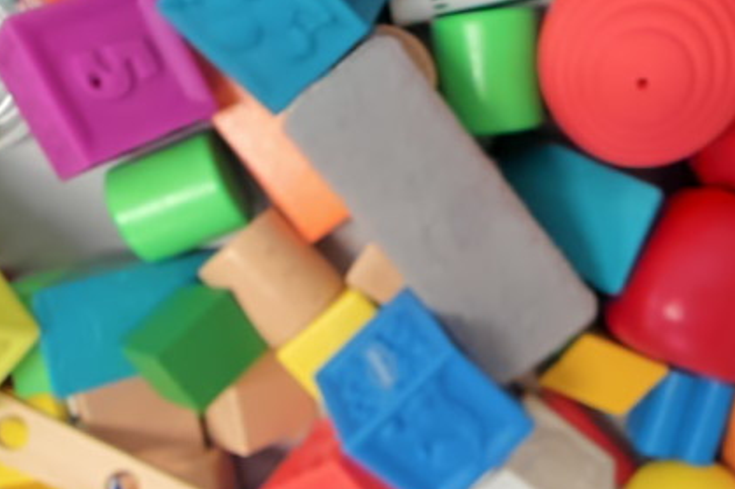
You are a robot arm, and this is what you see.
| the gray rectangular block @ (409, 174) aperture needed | 0.051 metres |
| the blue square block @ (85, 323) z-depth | 0.356 metres |
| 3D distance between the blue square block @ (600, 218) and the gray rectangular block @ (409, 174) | 0.082 metres |
